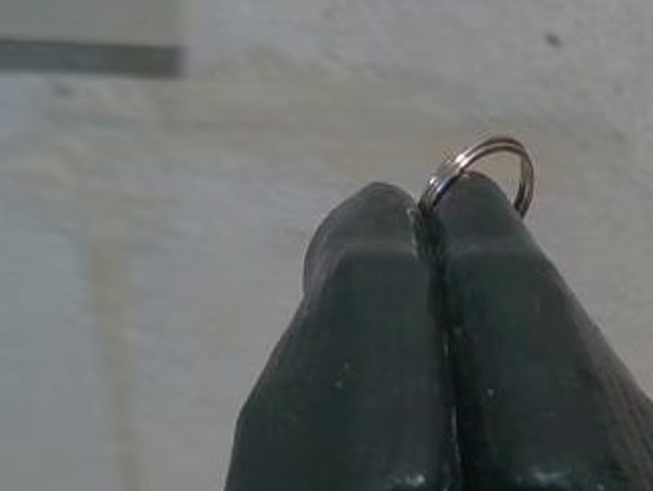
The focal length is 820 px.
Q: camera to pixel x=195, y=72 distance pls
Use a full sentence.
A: Pixel x=195, y=72 has a depth from the camera of 23.9 cm.
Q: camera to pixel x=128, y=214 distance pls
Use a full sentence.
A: Pixel x=128, y=214 has a depth from the camera of 26.5 cm.
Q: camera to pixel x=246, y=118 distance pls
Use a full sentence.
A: Pixel x=246, y=118 has a depth from the camera of 24.4 cm.
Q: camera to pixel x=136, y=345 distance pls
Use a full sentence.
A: Pixel x=136, y=345 has a depth from the camera of 29.1 cm.
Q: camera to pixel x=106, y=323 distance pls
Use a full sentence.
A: Pixel x=106, y=323 has a depth from the camera of 28.8 cm.
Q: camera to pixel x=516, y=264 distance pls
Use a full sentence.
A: Pixel x=516, y=264 has a depth from the camera of 7.6 cm.
